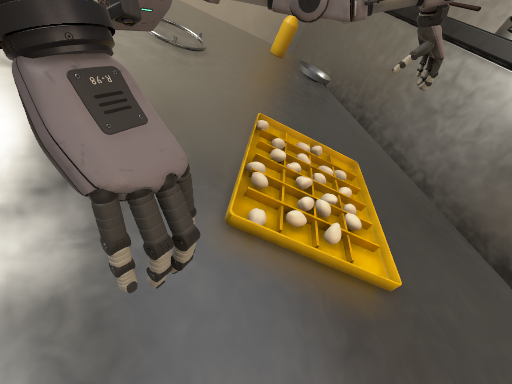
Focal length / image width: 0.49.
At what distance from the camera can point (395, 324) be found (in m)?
0.479

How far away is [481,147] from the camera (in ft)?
3.411

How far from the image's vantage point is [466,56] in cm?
113.2

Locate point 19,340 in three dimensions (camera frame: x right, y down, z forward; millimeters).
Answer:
(-229, 144, 251)

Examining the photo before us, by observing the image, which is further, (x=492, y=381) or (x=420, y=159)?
(x=420, y=159)

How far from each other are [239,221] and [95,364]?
26.7cm

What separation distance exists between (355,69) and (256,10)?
4.646ft

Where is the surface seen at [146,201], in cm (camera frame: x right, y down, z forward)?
(-7.2, 0.6, 17.1)

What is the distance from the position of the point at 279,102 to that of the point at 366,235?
0.673 m

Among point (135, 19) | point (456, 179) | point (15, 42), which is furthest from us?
point (456, 179)

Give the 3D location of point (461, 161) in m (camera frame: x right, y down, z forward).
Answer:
(0.867, -0.129, 1.094)

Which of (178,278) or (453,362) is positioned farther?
(453,362)

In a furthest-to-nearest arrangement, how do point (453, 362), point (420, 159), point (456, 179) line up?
point (420, 159), point (456, 179), point (453, 362)

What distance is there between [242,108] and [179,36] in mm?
545

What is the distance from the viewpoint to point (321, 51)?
80.42 inches

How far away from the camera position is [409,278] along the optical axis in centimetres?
60.0

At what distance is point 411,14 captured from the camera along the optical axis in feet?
4.392

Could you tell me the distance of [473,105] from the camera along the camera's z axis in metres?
1.084

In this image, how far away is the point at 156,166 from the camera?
174 mm

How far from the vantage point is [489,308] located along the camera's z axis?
658 mm

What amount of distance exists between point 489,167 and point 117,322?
130.4 centimetres

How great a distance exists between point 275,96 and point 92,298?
100.7cm
